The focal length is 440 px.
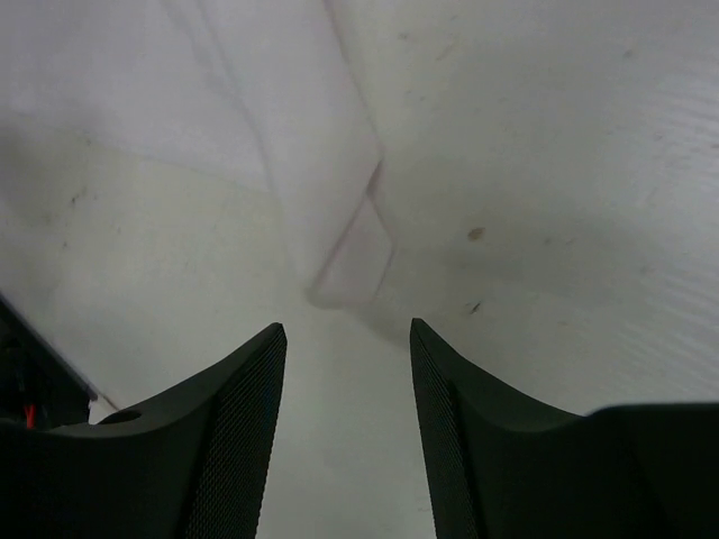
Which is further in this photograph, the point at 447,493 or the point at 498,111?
the point at 498,111

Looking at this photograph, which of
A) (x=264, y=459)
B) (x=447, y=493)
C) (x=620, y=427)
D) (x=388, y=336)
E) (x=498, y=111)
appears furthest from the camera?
(x=388, y=336)

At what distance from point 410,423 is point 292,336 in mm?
67

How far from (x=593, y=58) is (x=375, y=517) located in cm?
19.4

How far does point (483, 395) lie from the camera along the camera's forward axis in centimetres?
8.4

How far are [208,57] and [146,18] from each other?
5.5 cm

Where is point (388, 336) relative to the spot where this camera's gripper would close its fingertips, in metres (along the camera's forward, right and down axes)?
(0.031, 0.016, 0.006)

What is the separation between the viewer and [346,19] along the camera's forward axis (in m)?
0.173

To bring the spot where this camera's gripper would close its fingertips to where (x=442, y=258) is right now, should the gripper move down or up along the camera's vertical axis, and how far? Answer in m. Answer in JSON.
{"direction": "up", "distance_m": 0.025}

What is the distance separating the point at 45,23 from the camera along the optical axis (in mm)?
284

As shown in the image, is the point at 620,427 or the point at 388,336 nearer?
the point at 620,427

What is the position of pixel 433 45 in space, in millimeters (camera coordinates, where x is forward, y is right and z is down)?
(156, 26, -81)

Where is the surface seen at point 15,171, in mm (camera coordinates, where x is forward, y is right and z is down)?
(328, -261, -77)

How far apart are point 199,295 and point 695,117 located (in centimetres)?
22.1

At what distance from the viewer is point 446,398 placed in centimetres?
8.8

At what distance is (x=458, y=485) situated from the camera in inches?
3.07

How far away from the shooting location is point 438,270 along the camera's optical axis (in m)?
0.165

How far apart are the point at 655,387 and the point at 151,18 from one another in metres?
0.282

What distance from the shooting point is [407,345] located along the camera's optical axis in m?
0.176

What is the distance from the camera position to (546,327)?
5.83 inches

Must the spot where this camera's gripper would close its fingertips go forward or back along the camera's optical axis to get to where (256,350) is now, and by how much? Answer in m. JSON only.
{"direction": "back", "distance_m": 0.033}

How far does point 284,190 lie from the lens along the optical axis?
19.8cm

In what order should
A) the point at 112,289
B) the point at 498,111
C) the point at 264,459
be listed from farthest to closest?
1. the point at 112,289
2. the point at 498,111
3. the point at 264,459

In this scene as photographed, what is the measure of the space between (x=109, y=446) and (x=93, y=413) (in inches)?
12.47

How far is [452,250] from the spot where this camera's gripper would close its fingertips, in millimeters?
49

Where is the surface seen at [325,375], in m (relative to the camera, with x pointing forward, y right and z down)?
(0.199, -0.016, 0.046)

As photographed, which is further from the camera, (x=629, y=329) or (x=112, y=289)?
(x=112, y=289)
